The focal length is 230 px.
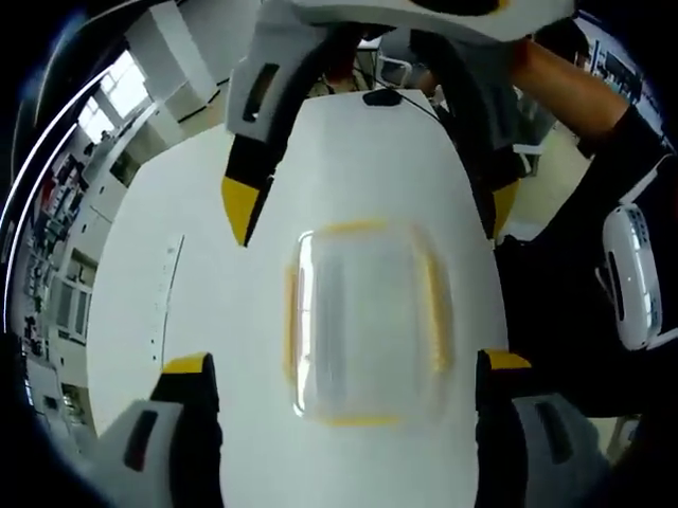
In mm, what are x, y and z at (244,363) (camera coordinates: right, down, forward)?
(-143, 157, 267)

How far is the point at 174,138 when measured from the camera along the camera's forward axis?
1928mm

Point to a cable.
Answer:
[422,108]

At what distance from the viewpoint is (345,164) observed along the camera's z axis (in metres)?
0.389

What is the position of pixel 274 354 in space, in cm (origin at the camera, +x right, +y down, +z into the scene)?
(-9.4, 13.6, 26.8)

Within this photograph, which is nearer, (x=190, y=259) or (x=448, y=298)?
(x=448, y=298)

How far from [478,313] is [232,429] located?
0.389 metres

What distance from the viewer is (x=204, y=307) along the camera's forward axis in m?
0.312

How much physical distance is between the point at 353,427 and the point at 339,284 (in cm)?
19.3

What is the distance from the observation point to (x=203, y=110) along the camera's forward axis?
2.615 meters

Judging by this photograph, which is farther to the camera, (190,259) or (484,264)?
(190,259)

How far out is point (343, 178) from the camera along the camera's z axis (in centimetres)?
37.5

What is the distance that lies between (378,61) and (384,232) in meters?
1.769

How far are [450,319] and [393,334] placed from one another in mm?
77

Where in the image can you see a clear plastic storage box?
(367, 323)

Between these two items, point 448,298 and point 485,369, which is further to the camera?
point 448,298

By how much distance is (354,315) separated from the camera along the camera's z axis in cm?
27.6

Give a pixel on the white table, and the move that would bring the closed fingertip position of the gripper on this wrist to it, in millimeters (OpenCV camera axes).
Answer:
[191,318], offset (-263, 62, 184)

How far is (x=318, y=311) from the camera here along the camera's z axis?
0.285 meters

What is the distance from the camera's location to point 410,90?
0.496 meters
